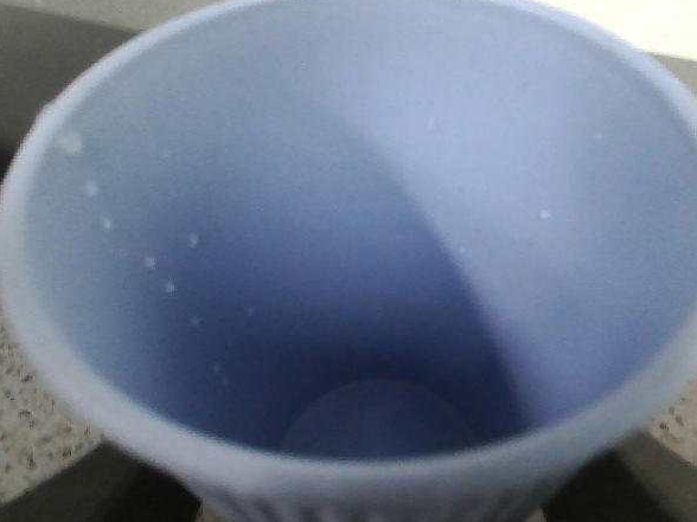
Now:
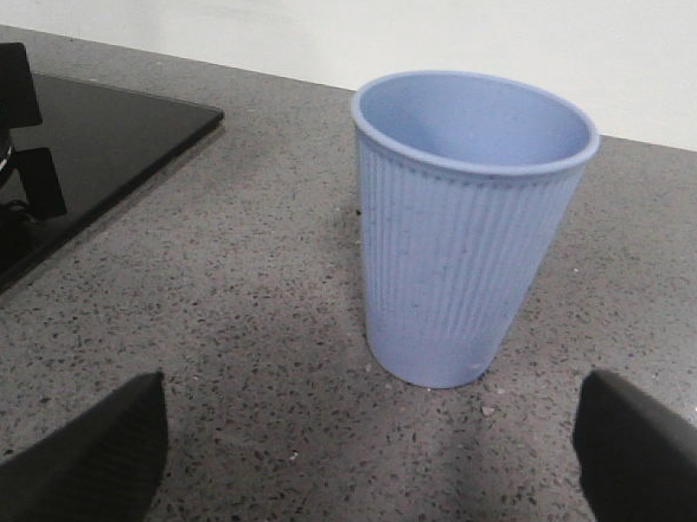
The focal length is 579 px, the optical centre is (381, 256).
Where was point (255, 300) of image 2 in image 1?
hidden
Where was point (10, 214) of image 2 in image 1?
out of view
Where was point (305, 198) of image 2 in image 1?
hidden
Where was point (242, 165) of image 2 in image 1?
hidden
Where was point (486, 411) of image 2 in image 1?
out of view
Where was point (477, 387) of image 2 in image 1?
out of view
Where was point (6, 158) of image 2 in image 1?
out of view
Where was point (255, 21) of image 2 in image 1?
out of view
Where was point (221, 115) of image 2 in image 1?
hidden
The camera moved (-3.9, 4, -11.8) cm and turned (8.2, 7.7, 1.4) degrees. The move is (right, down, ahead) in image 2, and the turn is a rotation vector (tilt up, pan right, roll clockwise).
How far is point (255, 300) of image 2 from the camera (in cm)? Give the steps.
Same point in image 1: hidden, so can't triangulate
Depth ≈ 27.2 cm
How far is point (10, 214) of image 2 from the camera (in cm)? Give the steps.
Same point in image 1: out of view, so can't triangulate
Depth ≈ 30.0 cm
